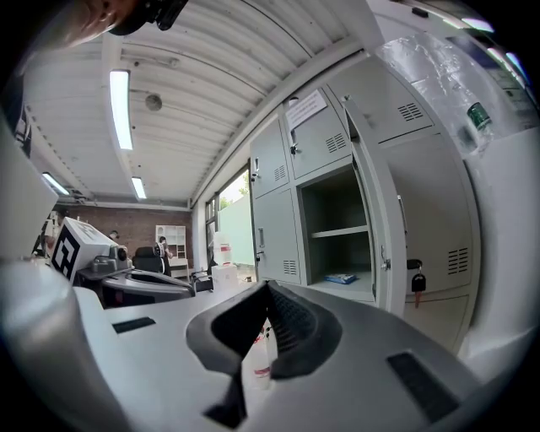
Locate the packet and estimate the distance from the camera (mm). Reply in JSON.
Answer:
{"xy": [341, 278], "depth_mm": 438}

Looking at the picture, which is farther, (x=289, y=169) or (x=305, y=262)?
(x=289, y=169)

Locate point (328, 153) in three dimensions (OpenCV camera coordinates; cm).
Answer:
(22.0, -24.0, 42.4)

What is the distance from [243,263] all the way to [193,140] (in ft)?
7.576

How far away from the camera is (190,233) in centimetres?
382.3

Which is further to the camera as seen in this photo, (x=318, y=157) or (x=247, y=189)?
(x=247, y=189)

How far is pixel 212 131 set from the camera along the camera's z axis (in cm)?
172.7

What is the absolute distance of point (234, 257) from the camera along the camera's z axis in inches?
93.54

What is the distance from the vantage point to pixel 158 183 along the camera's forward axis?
2681 mm

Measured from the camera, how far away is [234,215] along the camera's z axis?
239.8 cm

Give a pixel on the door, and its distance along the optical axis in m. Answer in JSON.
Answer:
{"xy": [382, 228], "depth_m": 0.203}

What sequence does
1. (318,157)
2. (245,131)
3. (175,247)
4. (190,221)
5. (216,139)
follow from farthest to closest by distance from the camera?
(190,221)
(175,247)
(216,139)
(245,131)
(318,157)

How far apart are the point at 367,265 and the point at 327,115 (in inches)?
30.08

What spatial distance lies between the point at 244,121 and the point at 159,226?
3846 mm

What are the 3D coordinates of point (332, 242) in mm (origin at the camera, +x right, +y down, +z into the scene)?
(394, 157, 753)

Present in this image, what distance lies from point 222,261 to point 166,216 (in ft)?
10.826

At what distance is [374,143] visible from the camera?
0.136 metres

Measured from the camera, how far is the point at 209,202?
11.866 feet

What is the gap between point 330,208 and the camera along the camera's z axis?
0.798m
